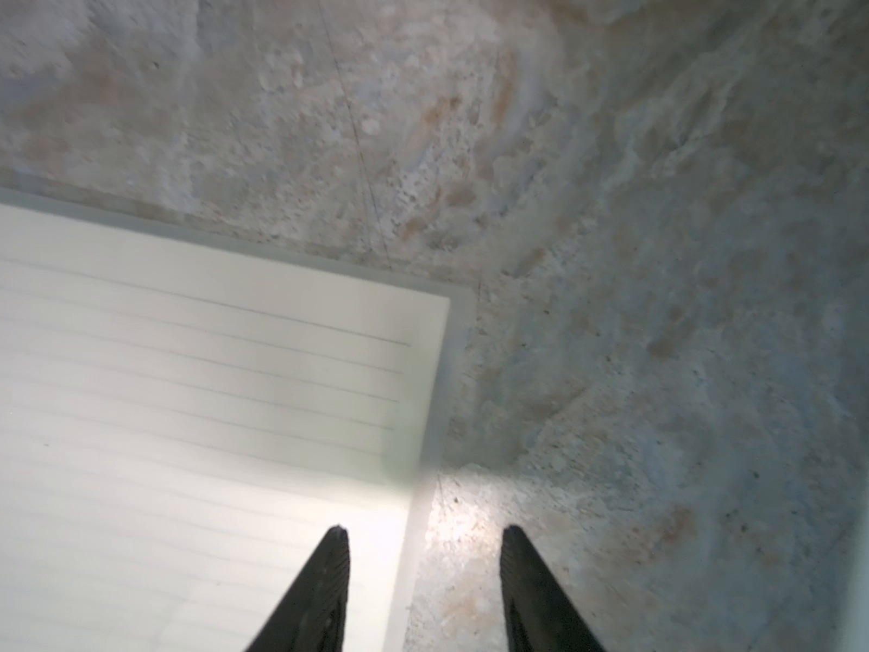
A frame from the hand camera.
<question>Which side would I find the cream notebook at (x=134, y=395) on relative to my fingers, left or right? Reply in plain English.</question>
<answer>Left, as far as I can tell.</answer>
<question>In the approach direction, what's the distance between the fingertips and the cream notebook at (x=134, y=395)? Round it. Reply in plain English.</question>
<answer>4cm forward.</answer>
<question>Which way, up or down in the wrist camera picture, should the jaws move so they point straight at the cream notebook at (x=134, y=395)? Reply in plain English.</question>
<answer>The answer is up.</answer>
